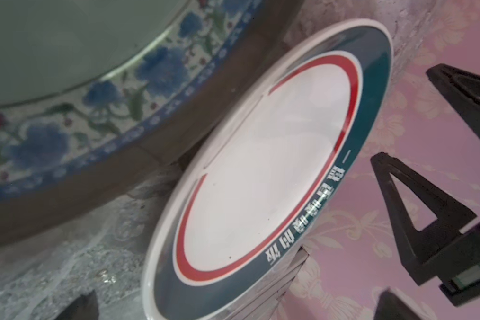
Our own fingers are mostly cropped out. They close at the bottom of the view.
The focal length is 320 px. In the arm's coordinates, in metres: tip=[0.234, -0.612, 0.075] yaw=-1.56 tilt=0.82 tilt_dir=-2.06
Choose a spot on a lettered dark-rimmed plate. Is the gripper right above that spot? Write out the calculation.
Lettered dark-rimmed plate: at (263, 175)
Where the gripper would land: (142, 192)
Gap right in the picture ≈ 0.063 m
Gap up in the picture ≈ -0.047 m (measured in the arm's xy plane; from this camera angle, the point appears above the landing spot)
Picture right, in the arm's axes = (cos(yaw), sin(yaw)) = (cos(-1.56), sin(-1.56)) = (0.011, -1.000)
Picture up, in the arm's axes = (-sin(yaw), cos(yaw)) = (1.000, 0.011)
Move = gap right × picture right + gap up × picture up = 0.063 × (0.011, -1.000) + (-0.047) × (1.000, 0.011) = (-0.046, -0.064) m
New position = tip + move = (0.234, -0.612) + (-0.046, -0.064) = (0.188, -0.676) m
Length of the move = √((-0.046)² + (-0.064)²) = 0.079 m
Lined up (within 0.02 m)? 0.079 ≥ 0.02, so no
